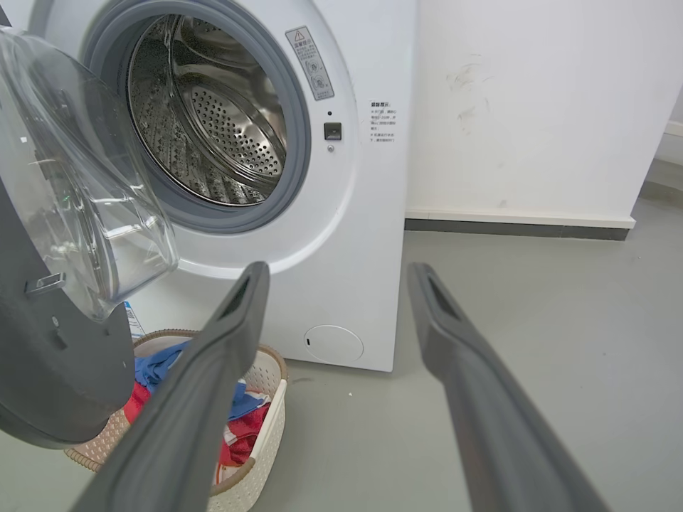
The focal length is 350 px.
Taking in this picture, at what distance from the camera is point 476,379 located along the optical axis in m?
0.074

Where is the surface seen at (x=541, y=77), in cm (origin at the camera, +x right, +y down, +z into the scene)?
(49.8, -44.6, 87.3)

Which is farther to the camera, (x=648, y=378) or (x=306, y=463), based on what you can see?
(x=648, y=378)

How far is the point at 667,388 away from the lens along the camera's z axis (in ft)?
2.176

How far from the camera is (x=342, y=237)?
20.43 inches

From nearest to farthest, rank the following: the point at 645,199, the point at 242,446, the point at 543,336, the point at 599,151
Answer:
the point at 242,446
the point at 543,336
the point at 599,151
the point at 645,199

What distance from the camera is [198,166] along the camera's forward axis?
891mm

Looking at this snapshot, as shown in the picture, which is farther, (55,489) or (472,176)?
(472,176)

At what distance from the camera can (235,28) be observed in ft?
1.300

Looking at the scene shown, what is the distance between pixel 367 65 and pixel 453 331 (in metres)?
0.378

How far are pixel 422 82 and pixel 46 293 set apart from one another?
0.937 m

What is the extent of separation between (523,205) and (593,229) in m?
0.229

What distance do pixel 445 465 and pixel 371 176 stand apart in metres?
0.476

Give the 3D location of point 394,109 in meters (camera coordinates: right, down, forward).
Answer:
(0.061, -0.170, 0.407)

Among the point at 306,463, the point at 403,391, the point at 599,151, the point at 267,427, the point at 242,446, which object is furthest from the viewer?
the point at 599,151

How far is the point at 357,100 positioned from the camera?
0.407 metres

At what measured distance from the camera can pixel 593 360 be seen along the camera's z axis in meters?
0.728

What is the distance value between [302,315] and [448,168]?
667mm

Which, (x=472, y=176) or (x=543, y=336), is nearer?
(x=543, y=336)

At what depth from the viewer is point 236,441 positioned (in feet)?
1.683

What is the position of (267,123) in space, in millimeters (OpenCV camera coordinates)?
(-179, -322, 842)

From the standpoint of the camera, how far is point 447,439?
60.5 cm

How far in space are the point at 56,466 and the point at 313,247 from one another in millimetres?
582
